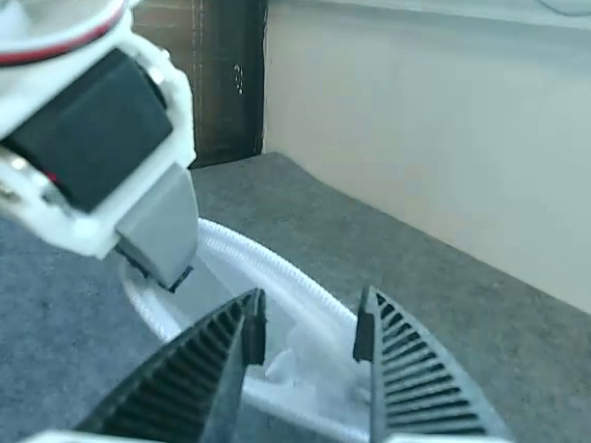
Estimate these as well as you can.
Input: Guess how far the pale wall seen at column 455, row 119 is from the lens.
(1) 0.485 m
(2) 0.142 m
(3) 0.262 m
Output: 1
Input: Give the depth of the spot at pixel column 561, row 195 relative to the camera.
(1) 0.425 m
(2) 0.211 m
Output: 1
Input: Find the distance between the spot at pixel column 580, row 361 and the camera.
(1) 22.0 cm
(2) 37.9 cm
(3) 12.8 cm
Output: 2
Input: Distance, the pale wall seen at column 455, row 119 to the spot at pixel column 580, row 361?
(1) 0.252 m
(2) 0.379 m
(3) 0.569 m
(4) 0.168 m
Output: 1
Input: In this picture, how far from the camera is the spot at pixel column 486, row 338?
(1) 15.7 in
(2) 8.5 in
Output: 1
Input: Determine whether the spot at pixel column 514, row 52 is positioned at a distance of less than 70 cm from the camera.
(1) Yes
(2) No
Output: 1
